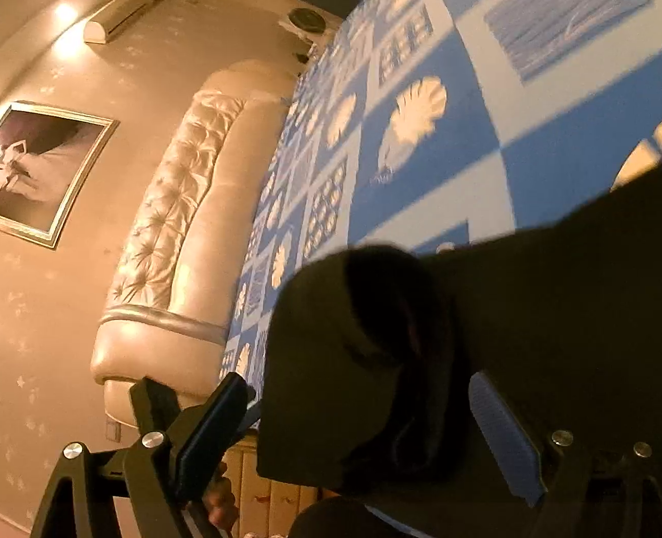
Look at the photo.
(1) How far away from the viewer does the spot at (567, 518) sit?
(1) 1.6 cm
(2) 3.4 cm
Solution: 2
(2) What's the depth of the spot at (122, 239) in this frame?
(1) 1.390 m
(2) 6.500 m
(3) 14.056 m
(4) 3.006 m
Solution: 1
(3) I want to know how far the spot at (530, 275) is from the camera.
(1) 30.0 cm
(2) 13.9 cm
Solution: 2
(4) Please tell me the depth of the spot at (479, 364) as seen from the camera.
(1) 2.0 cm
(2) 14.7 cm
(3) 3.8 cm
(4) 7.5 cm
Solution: 2
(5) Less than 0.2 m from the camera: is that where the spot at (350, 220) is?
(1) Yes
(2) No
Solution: 2
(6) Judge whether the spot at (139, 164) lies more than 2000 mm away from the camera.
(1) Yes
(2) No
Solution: 2
